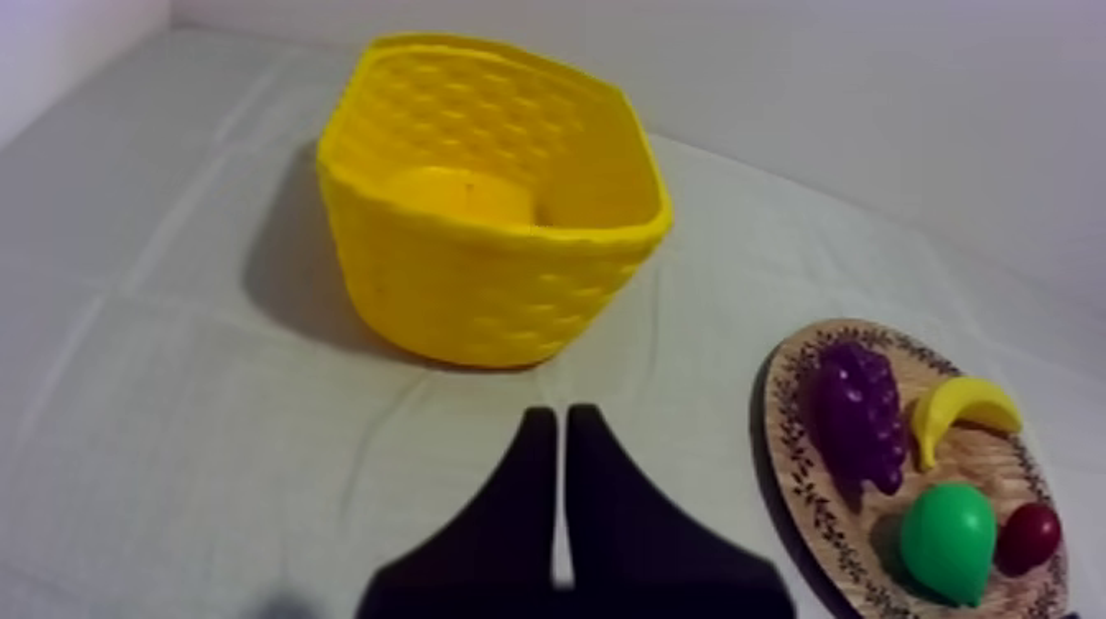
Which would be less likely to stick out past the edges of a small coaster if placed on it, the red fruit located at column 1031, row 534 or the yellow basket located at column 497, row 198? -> The red fruit
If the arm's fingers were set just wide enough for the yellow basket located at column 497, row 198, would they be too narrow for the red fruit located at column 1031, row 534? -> No
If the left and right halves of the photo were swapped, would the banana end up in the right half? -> No
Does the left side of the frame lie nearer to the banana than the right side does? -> No
